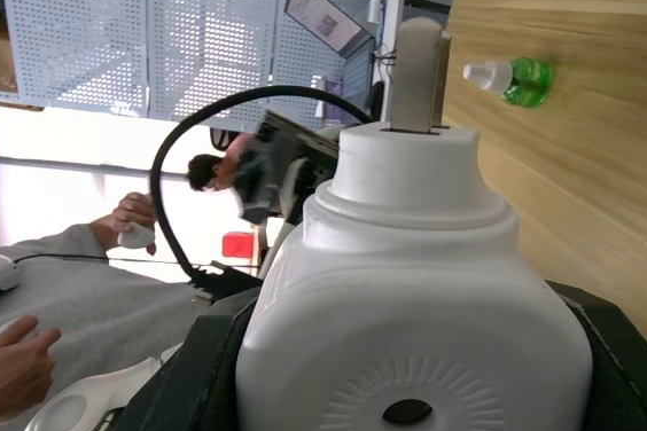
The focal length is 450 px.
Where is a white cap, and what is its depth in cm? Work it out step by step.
Location: (492, 76)
Opposite edges: (464, 77), (512, 77)
Size in pixels = 512 - 464 = 48 px
True size ≈ 4.4 cm
Distance = focal length · true size / size in pixels = 450 · 4.4 / 48 = 41.3 cm
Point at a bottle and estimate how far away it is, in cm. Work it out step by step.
Location: (523, 79)
Opposite edges: (474, 82), (552, 82)
Size in pixels = 552 - 474 = 78 px
True size ≈ 7.1 cm
Distance = focal length · true size / size in pixels = 450 · 7.1 / 78 = 41.0 cm
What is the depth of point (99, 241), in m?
0.879
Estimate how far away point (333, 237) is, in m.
0.071
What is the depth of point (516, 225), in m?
0.074
